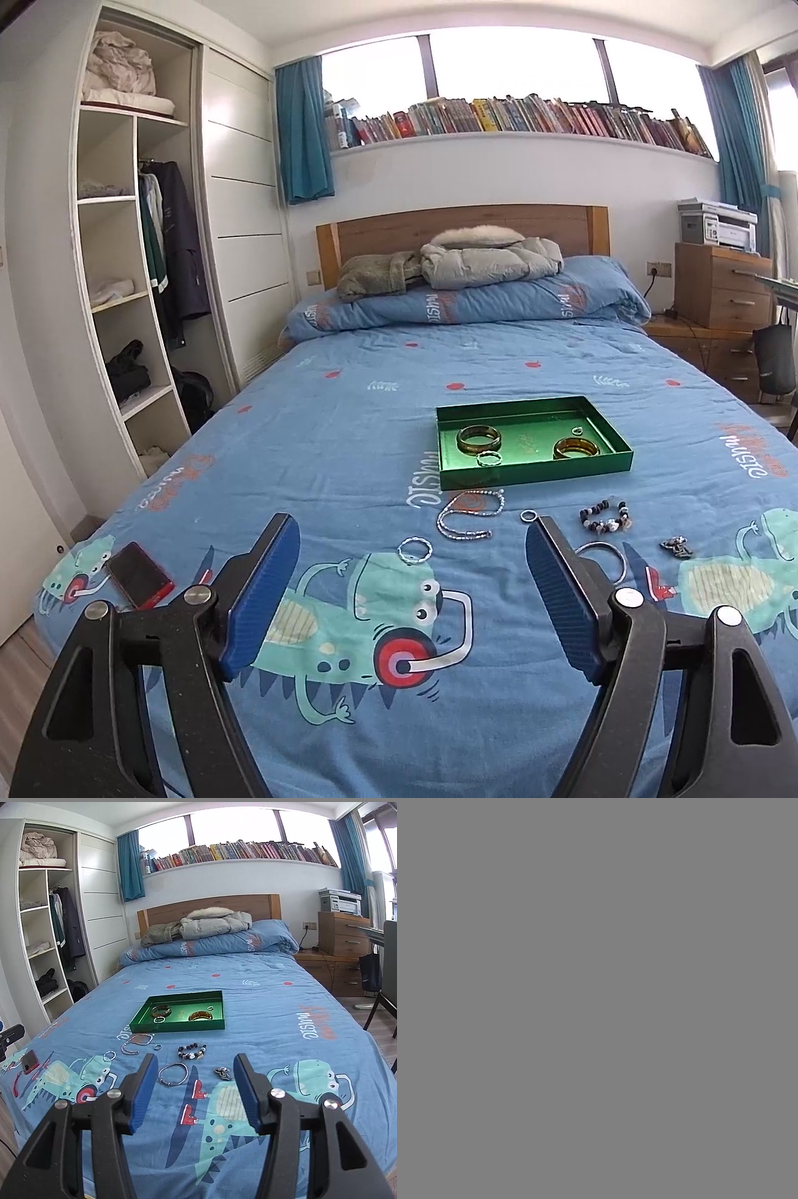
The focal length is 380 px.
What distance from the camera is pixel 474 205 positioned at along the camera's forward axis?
70.39 inches

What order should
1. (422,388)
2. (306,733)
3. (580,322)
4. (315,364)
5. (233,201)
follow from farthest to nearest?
1. (233,201)
2. (580,322)
3. (315,364)
4. (422,388)
5. (306,733)

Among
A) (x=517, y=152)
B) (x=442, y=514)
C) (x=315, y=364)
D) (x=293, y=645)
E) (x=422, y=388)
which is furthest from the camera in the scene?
(x=517, y=152)

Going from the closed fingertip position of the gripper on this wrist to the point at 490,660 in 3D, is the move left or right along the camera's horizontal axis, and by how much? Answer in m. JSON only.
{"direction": "right", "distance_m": 0.080}

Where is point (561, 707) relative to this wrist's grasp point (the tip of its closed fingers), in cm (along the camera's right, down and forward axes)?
(13.4, 22.4, 9.4)

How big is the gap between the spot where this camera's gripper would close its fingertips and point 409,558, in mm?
331

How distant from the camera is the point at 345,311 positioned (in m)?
1.567

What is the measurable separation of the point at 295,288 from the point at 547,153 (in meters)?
1.638

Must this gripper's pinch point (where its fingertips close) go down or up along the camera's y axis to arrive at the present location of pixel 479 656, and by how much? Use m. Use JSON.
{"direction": "down", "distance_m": 0.203}

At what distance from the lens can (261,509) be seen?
545 millimetres

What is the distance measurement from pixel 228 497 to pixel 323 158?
188.3 cm

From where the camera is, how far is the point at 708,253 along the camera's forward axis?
1298 millimetres

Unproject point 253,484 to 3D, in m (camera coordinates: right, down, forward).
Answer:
(-0.255, 0.148, 0.614)

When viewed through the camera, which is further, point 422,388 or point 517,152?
point 517,152

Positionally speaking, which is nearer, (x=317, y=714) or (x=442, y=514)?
(x=317, y=714)

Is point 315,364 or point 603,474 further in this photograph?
point 315,364

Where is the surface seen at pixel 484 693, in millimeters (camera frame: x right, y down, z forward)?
(74, 261, 255)

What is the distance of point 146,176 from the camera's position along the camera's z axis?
1.095 metres

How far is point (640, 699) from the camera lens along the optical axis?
0.131 ft

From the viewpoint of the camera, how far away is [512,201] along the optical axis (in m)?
1.744

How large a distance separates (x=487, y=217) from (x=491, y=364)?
44.60 inches

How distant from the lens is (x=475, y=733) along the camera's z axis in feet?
0.722

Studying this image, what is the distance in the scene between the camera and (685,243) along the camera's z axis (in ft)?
4.934

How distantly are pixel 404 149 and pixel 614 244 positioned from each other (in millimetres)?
1256

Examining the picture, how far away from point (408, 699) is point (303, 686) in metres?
0.103

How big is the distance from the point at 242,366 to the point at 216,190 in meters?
0.839

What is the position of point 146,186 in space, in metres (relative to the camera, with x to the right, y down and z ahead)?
(-1.024, -0.876, 1.097)
